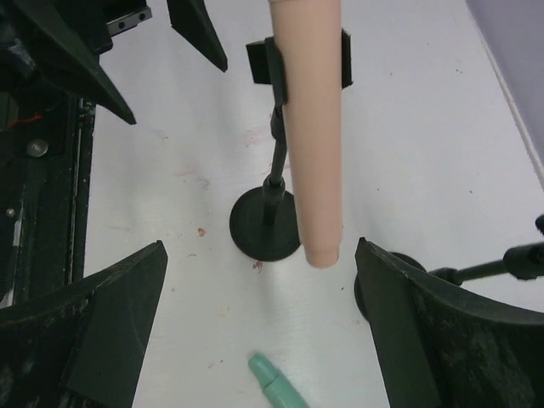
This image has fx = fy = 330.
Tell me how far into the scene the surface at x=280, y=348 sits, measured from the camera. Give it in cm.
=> ~42.6 cm
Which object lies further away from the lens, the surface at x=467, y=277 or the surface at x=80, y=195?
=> the surface at x=80, y=195
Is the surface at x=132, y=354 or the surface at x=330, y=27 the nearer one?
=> the surface at x=132, y=354
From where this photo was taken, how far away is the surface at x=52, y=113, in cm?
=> ~50.9 cm
